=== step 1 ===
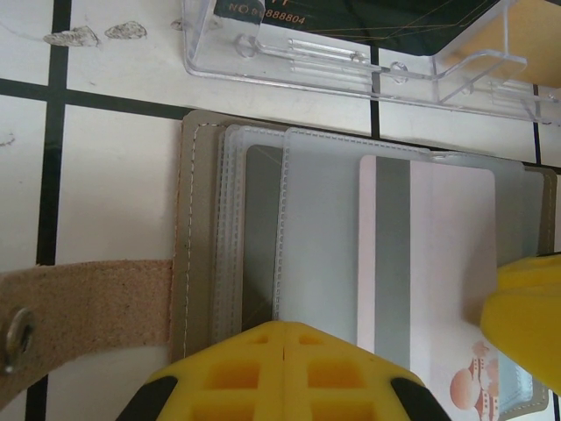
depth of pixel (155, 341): 89 mm
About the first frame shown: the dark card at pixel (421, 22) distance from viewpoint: 118 mm
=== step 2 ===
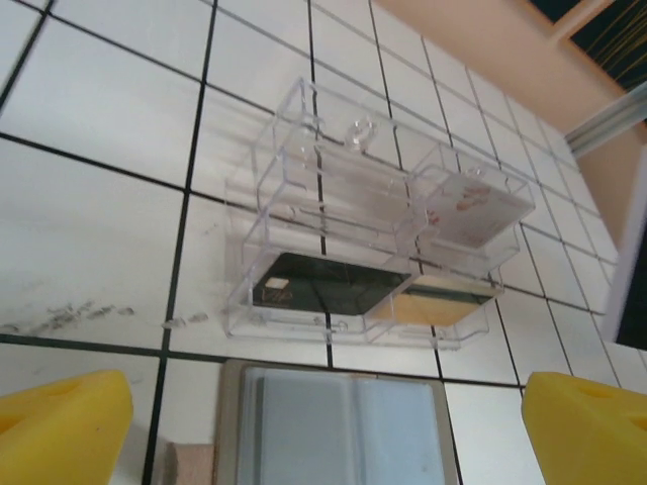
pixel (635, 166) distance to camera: 727 mm
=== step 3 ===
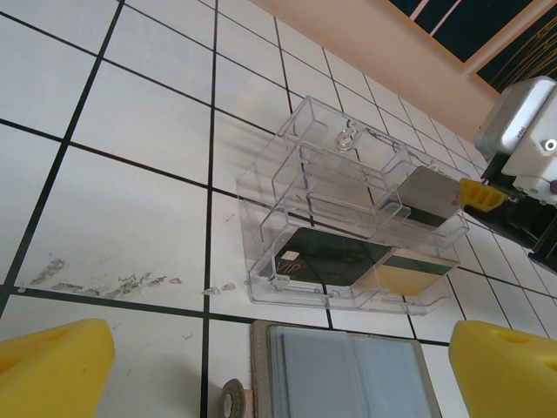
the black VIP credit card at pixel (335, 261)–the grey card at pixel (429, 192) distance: 106 mm
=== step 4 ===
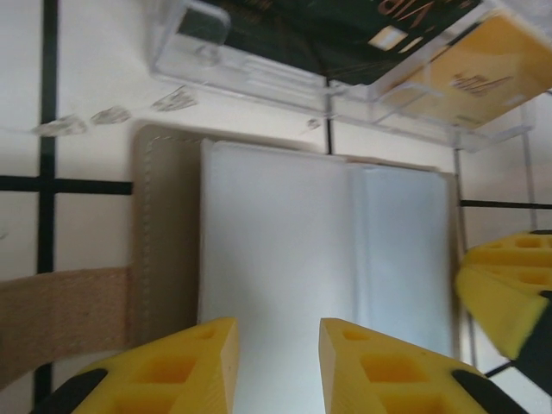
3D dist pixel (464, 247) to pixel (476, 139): 70 mm
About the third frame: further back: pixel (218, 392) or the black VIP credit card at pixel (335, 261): The black VIP credit card at pixel (335, 261)
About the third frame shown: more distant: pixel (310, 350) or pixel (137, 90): Pixel (137, 90)
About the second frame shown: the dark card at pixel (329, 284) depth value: 230 mm
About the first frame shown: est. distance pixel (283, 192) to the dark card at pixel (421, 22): 80 mm
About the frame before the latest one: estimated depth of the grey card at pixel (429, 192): 287 mm
